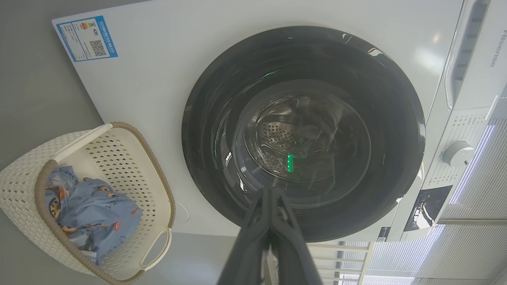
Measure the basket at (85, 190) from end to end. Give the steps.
Real span ≈ 29.4 cm
Opposite edges: (48, 141), (145, 270)
Span in pixels = sqrt((145 - 48)^2 + (270 - 141)^2) = 161 px
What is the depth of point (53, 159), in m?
0.289
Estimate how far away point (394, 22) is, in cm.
31.1
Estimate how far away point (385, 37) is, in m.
0.323
